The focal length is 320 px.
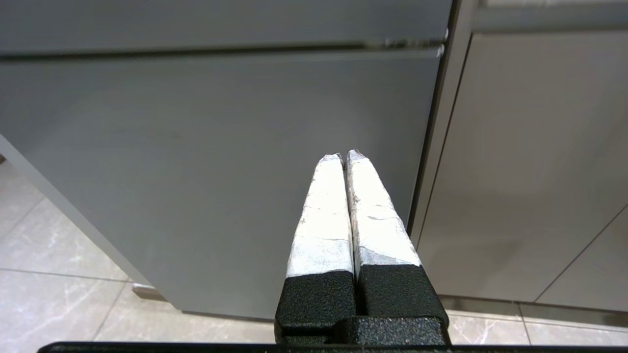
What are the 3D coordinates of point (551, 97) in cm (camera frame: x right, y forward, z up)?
(31.4, 41.7, 11.3)

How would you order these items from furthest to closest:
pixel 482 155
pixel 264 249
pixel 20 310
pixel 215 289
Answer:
pixel 20 310
pixel 215 289
pixel 264 249
pixel 482 155

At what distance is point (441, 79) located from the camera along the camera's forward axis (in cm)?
42.2

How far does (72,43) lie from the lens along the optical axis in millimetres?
344

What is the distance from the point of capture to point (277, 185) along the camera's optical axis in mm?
482

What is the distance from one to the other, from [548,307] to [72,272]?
150.2 centimetres

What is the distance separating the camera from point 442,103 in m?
0.444

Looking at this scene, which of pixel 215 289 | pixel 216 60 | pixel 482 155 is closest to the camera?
pixel 216 60

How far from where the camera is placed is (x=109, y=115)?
414 millimetres

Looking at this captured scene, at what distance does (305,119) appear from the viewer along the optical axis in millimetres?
390

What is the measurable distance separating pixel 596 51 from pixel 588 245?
0.442 m

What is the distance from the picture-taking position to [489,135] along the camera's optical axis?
0.472 meters

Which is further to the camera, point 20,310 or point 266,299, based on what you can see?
point 20,310

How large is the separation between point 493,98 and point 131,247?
736 millimetres

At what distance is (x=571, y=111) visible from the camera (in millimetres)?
429

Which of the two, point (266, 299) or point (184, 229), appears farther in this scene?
point (266, 299)

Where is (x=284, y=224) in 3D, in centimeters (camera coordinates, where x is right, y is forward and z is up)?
(-5.1, 55.7, -7.3)

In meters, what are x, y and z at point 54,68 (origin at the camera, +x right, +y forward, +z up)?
(-0.305, 0.370, 0.134)

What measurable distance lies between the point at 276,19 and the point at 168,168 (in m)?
0.287

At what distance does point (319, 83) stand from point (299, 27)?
63 millimetres

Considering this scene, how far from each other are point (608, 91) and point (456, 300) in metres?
0.666

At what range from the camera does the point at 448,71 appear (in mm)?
409

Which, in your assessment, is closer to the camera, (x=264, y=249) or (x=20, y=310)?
(x=264, y=249)
